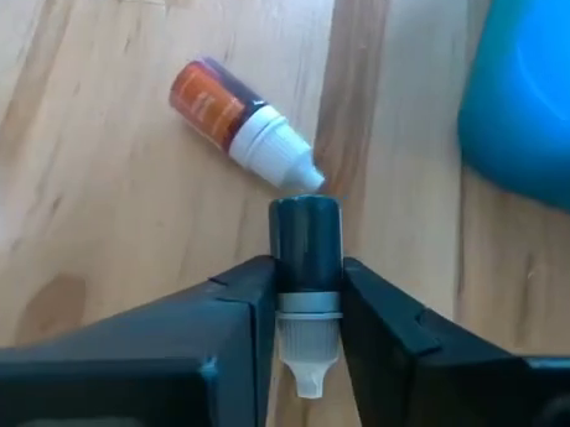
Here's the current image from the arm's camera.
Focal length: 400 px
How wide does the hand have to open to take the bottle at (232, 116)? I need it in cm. To fit around the bottle at (232, 116), the fingers should spread 1.7 cm.
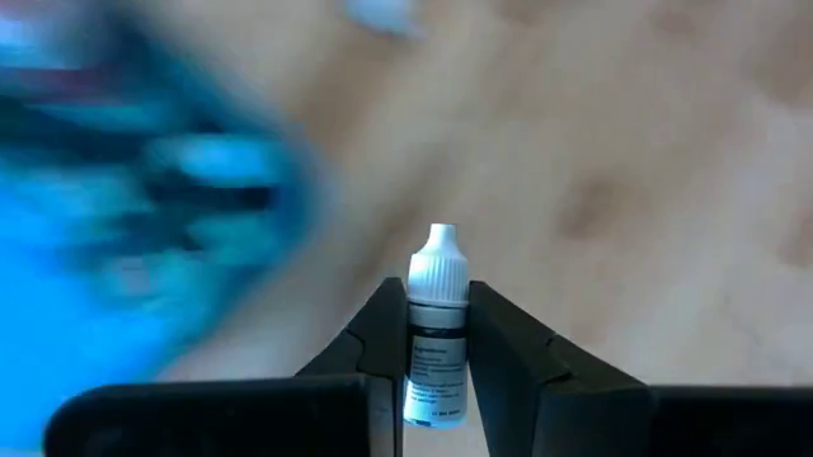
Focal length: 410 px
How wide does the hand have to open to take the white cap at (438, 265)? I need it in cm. To fit around the white cap at (438, 265), the fingers should spread 1.3 cm.
